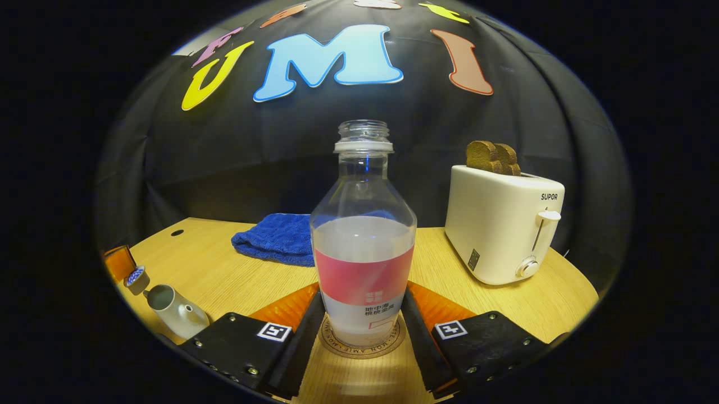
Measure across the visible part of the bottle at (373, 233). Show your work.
Physical size ≈ 5.0 cm
Endpoints: (310, 233), (414, 233)
Size in pixels = 414 - 310 = 104 px
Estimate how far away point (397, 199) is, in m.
0.09
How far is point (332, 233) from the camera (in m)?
0.08
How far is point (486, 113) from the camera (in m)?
0.29
